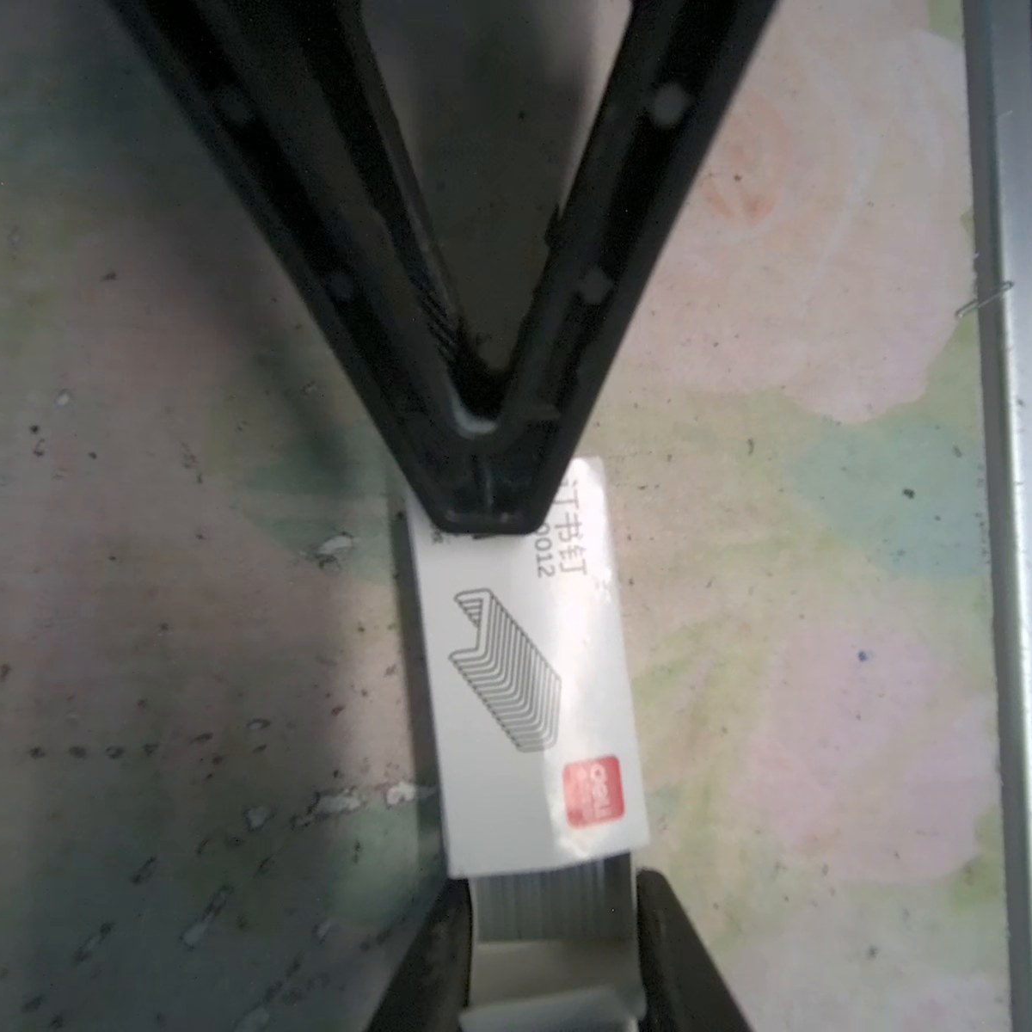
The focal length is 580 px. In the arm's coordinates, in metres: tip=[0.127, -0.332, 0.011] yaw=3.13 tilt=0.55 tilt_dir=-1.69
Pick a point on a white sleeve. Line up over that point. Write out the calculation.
White sleeve: pixel (532, 680)
Going straight down, the gripper lands at: (545, 898)
Gap right in the picture ≈ -0.002 m
Gap up in the picture ≈ 0.034 m
Picture right, in the arm's axes = (cos(yaw), sin(yaw)) = (cos(3.13), sin(3.13)) = (-1.000, 0.012)
Picture up, in the arm's axes = (-sin(yaw), cos(yaw)) = (-0.012, -1.000)
Move = gap right · picture right + gap up · picture up = -0.002 · (-1.000, 0.012) + 0.034 · (-0.012, -1.000) = (0.002, -0.034) m
Target = tip + move = (0.127, -0.332) + (0.002, -0.034) = (0.129, -0.366) m
Length of the move = √(0.002² + (-0.034)²) = 0.034 m
Lined up already (within 0.02 m)? 0.034 ≥ 0.02, so no
